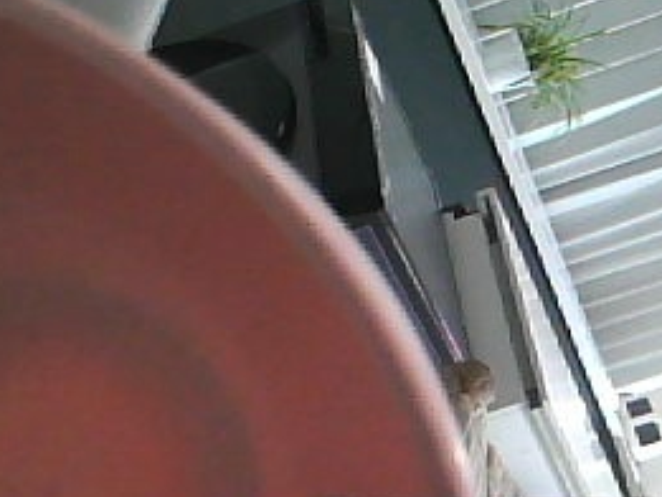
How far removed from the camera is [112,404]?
0.175 metres

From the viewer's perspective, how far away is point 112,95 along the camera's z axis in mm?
141

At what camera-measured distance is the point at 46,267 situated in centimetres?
17.0

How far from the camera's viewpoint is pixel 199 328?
0.167m

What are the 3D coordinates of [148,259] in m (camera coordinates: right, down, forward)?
(-0.023, 0.001, 0.164)

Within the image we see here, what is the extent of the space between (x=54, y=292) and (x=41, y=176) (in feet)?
0.065

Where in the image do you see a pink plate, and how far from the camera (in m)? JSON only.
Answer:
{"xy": [13, 445], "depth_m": 0.179}

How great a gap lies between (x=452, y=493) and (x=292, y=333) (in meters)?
0.048

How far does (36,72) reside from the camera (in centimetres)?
14.1

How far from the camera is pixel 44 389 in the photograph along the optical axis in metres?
0.176

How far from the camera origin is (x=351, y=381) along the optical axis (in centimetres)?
15.2

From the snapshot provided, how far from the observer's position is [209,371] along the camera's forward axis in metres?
0.170

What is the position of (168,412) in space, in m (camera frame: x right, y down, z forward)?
(-0.022, 0.022, 0.174)
